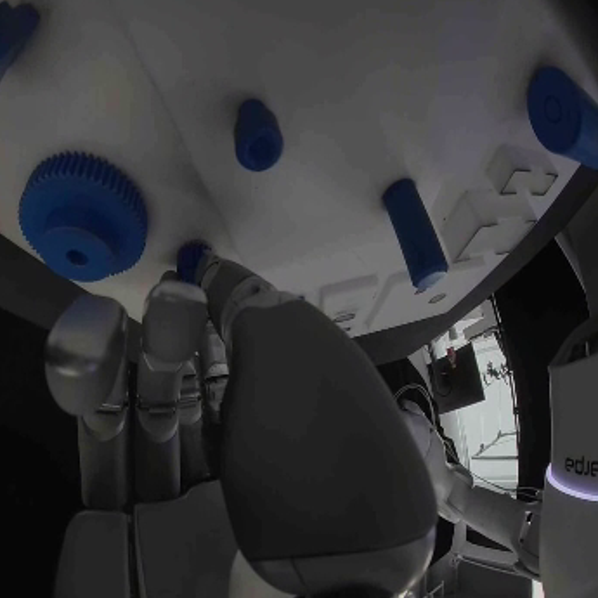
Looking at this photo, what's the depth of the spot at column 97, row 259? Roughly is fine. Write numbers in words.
Seventy-eight millimetres.
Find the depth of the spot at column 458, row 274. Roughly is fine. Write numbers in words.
Two hundred twenty-one millimetres.
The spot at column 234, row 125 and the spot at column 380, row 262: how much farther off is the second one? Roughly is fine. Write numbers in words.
One hundred twenty millimetres.
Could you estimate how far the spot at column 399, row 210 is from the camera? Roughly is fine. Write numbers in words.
Ninety-seven millimetres.
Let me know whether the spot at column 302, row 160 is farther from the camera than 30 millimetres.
Yep.
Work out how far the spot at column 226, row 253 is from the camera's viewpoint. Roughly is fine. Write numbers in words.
One hundred thirty-five millimetres.
